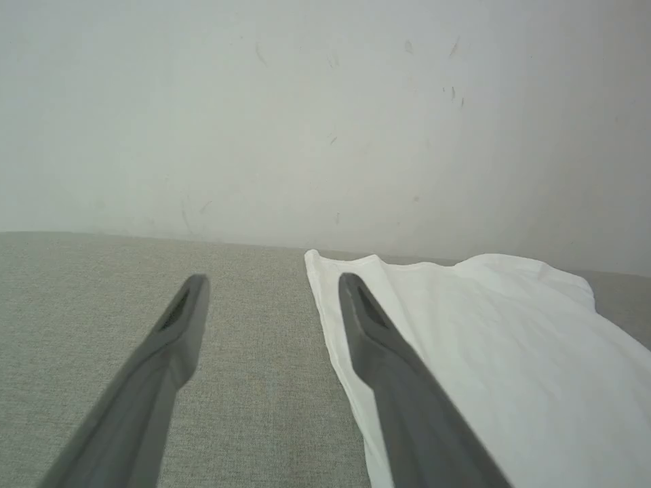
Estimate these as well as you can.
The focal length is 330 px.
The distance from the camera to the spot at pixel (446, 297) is 34.5 centimeters.
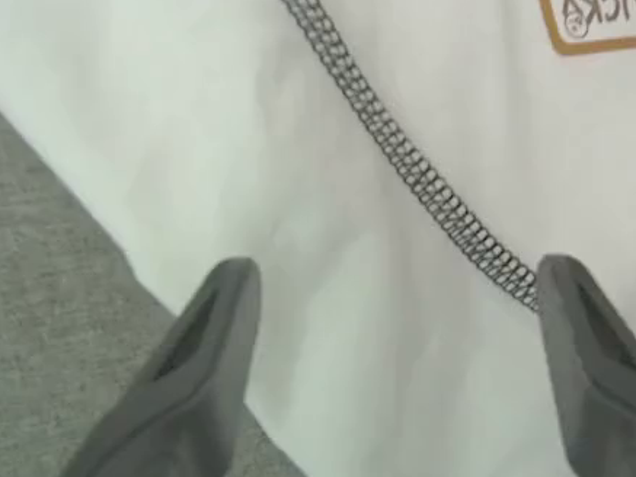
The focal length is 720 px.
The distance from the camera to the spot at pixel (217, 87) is 15.5 centimeters.
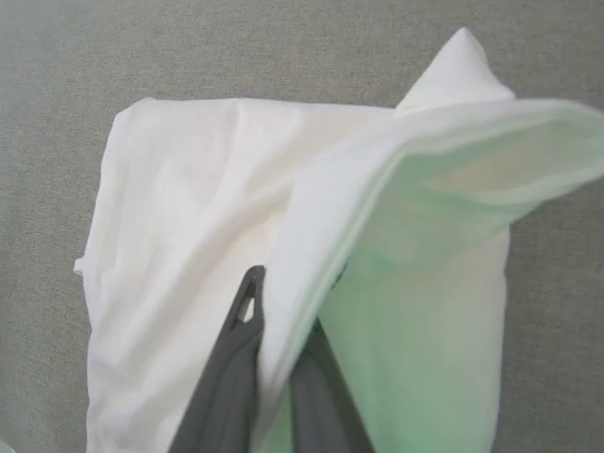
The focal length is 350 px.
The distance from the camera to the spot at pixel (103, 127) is 25.7 centimeters.
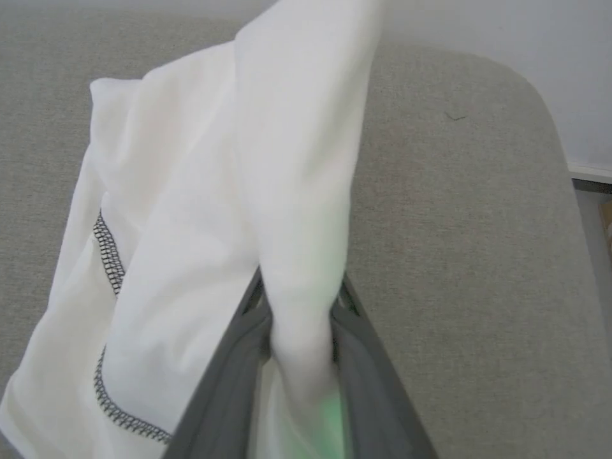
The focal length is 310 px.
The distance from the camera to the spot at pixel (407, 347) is 18.5 centimeters.
